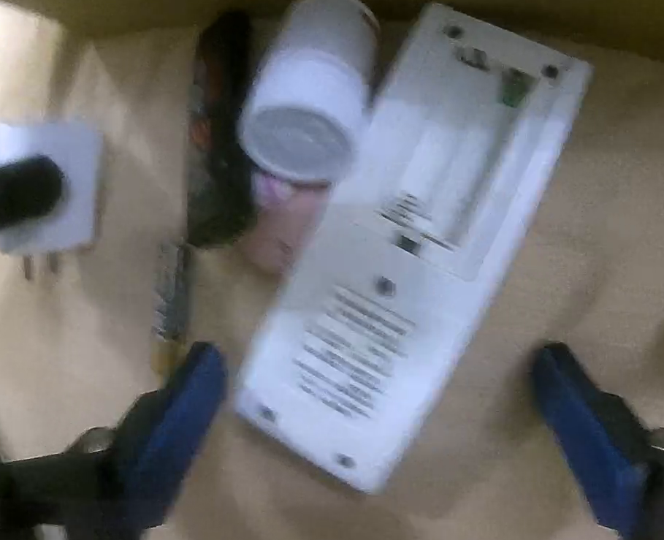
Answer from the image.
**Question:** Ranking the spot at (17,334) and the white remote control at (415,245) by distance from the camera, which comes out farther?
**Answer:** spot at (17,334)

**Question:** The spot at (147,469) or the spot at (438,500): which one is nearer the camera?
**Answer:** spot at (147,469)

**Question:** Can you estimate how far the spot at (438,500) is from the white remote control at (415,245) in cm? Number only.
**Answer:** 7.4

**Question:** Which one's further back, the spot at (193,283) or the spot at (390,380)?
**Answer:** spot at (193,283)

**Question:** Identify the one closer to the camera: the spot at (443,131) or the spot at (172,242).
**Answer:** spot at (443,131)

